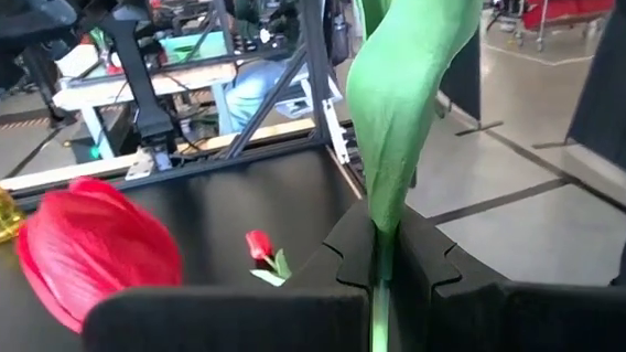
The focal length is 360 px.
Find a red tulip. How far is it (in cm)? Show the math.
Pixel: (258, 240)
Opposite edges: (256, 231), (263, 259)
Size in pixels = √((263 − 256)² + (259 − 231)²) = 29 px
Real size ≈ 4.5 cm
Distance = focal length × real size / size in pixels = 360 × 4.5 / 29 = 55.9 cm
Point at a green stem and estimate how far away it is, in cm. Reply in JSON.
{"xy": [385, 240], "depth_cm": 8.7}
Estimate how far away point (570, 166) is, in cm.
226.0
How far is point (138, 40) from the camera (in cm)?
62.1
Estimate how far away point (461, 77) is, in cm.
296.4
